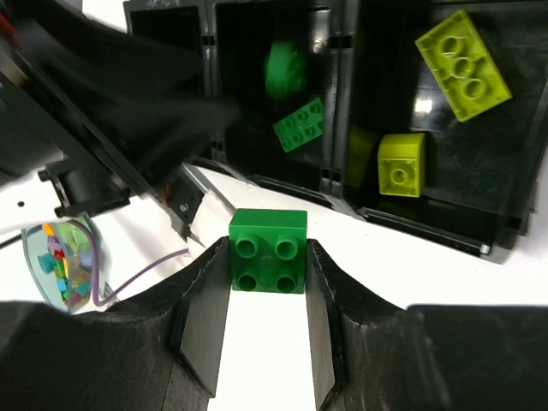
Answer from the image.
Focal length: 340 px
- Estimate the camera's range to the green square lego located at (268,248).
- 149 millimeters
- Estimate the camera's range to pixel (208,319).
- 98 millimeters
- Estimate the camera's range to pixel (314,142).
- 335 millimeters
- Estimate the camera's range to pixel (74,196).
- 403 millimeters
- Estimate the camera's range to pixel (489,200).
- 257 millimeters
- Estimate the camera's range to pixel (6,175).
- 181 millimeters
